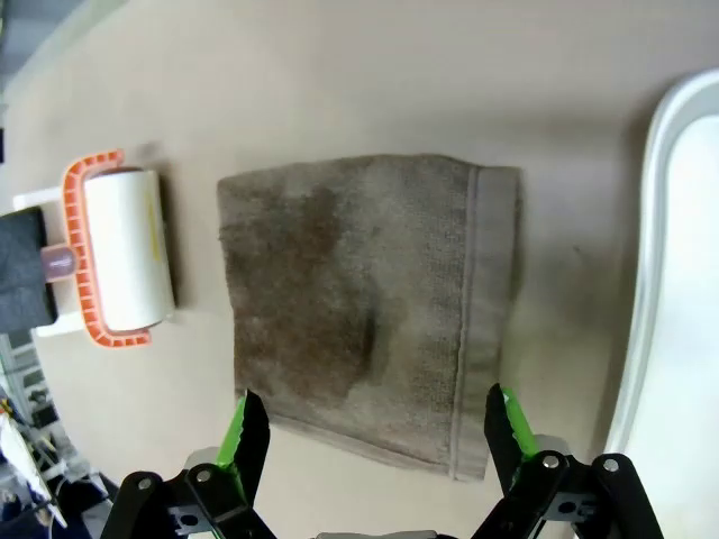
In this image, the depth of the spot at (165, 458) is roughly 38 centimetres.
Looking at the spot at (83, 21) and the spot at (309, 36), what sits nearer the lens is the spot at (309, 36).
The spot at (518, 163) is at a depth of 17 centimetres.
